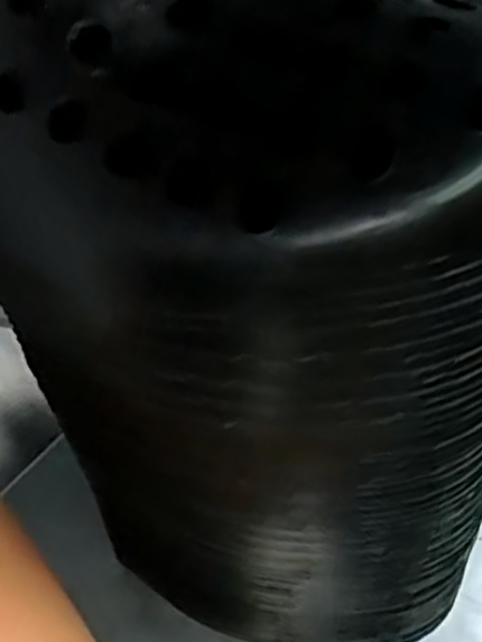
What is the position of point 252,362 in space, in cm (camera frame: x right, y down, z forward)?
(0.3, 1.0, 19.1)

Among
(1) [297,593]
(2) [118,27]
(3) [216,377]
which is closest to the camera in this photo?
(2) [118,27]

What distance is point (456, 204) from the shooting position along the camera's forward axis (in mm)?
163

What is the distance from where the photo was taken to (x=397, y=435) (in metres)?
0.21

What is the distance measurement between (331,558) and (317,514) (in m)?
0.03

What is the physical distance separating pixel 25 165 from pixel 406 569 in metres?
0.18

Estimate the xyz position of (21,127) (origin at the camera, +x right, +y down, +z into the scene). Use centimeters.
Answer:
(-4.9, -4.3, 19.2)

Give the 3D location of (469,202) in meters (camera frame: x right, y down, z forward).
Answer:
(0.045, -0.023, 0.163)

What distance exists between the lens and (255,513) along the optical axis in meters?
0.25

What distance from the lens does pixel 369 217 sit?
16.5 cm

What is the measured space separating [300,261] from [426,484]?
9.4 cm

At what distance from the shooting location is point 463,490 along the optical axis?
9.52 inches

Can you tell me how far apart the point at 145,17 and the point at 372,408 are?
10.1 centimetres

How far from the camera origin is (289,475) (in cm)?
22.8

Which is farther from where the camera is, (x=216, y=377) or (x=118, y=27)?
(x=216, y=377)

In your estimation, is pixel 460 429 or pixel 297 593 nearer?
pixel 460 429

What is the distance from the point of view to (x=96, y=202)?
0.603ft

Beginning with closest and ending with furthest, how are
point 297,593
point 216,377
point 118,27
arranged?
point 118,27
point 216,377
point 297,593

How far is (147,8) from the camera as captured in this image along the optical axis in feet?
0.59

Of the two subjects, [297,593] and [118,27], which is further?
[297,593]

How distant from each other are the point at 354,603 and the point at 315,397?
13.6 centimetres

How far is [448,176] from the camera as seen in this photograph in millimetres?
162

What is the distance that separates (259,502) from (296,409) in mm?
55
